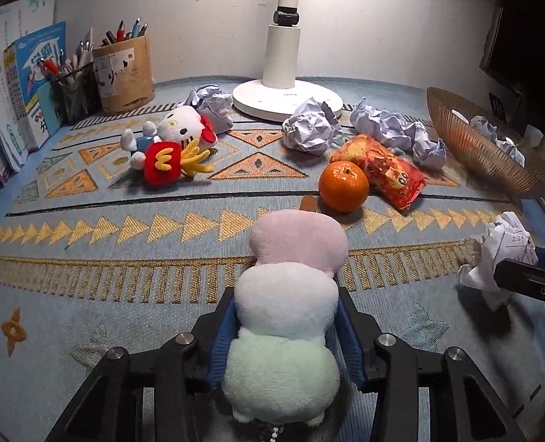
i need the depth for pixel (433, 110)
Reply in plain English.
10.1 inches or so.
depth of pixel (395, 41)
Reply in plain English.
Estimated at 12.3 inches.
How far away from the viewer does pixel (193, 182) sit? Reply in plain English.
The depth is 7.7 inches.
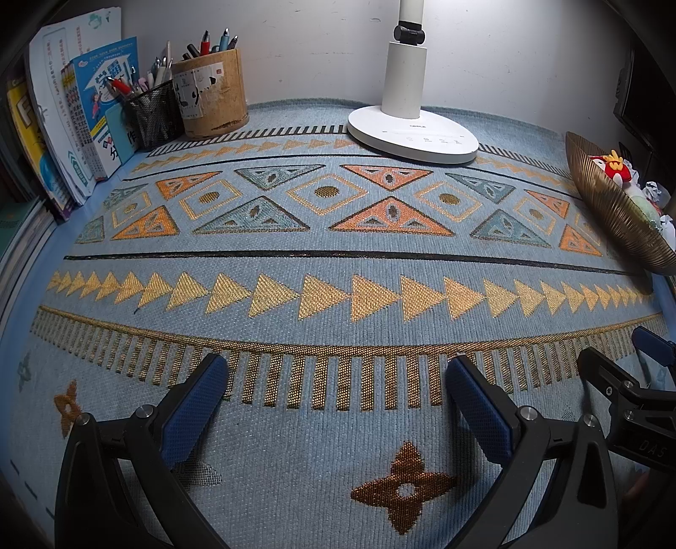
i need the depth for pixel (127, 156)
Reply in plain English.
10.8 inches or so.
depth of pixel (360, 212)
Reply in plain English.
Estimated at 6.9 inches.
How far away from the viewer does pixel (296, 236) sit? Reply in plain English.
The depth is 6.4 inches.
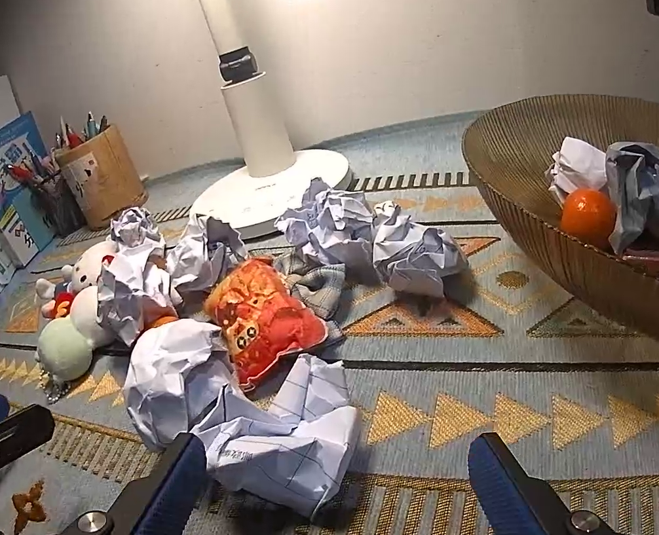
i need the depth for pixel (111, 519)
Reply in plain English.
2.5 inches or so.
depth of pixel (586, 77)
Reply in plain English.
Estimated at 12.2 inches.
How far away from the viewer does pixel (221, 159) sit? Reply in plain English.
The depth is 19.1 inches.
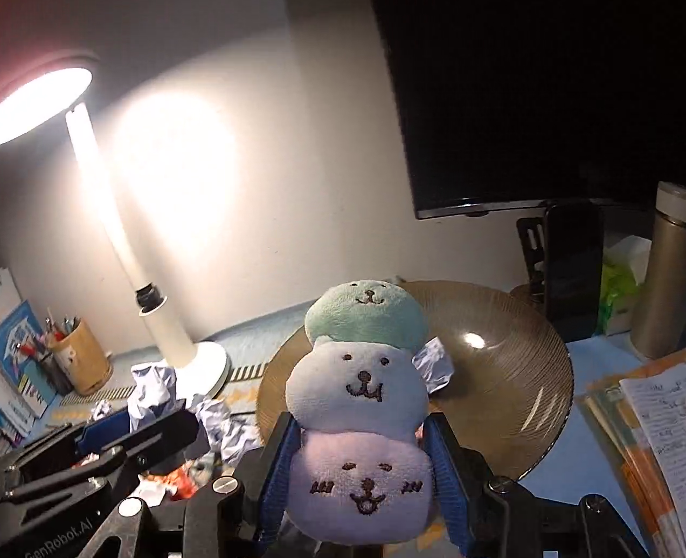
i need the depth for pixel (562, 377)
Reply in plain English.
8.0 inches or so.
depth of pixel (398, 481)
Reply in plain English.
Estimated at 3.3 inches.
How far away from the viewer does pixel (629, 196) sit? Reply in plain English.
The depth is 10.0 inches.
